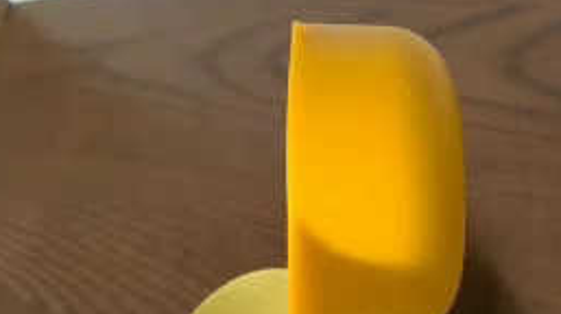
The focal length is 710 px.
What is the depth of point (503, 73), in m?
0.418
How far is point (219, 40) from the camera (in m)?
0.625
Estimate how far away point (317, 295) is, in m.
0.098
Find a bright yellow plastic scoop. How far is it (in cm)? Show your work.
Pixel: (378, 197)
Endpoints: (287, 185), (463, 185)
Size in the image = 463 - 287 = 176 px
True size ≈ 2.7 cm
Depth = focal length · true size / size in the image = 710 · 2.7 / 176 = 10.9 cm
